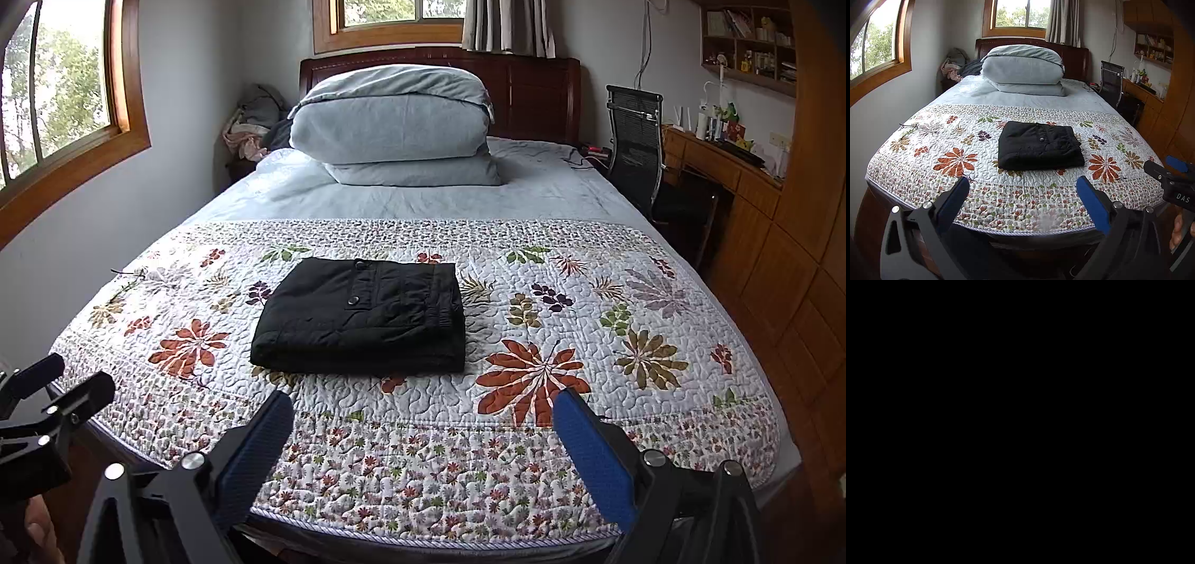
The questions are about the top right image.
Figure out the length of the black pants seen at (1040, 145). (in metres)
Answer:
0.318
